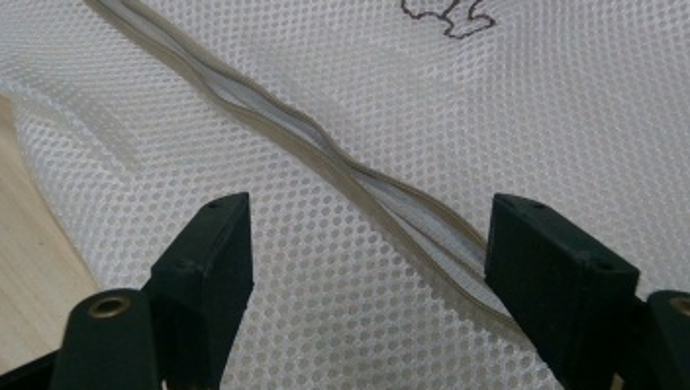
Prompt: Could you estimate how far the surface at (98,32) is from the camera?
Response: 18.3 centimeters

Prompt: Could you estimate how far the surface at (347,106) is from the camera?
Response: 16.1 centimeters

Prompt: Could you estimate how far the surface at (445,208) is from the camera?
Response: 13.9 centimeters

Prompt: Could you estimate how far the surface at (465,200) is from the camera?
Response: 14.2 centimeters

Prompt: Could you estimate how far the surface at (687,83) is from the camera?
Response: 16.1 centimeters

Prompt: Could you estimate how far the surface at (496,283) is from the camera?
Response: 9.4 centimeters

